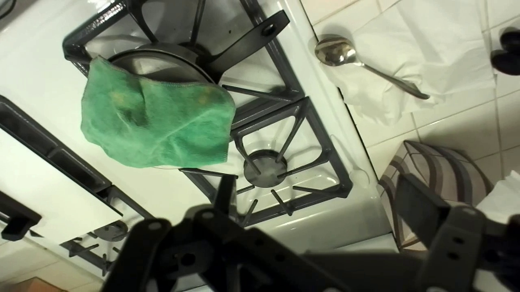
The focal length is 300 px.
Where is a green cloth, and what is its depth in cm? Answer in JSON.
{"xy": [157, 123], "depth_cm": 32.7}
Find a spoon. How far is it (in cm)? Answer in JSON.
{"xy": [334, 51], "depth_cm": 38.1}
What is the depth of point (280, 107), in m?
0.465
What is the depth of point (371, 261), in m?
0.092
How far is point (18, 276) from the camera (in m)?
0.803
